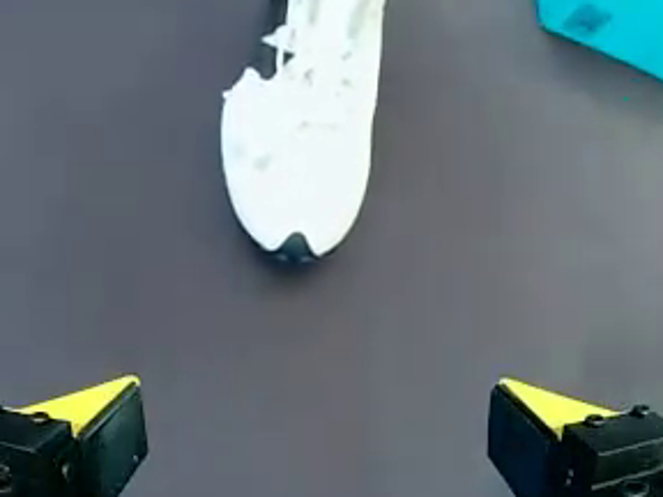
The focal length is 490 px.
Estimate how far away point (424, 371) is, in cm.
33.9
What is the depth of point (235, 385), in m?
0.315
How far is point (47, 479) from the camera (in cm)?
6.2
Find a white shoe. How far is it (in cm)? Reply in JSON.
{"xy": [300, 106], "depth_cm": 30.4}
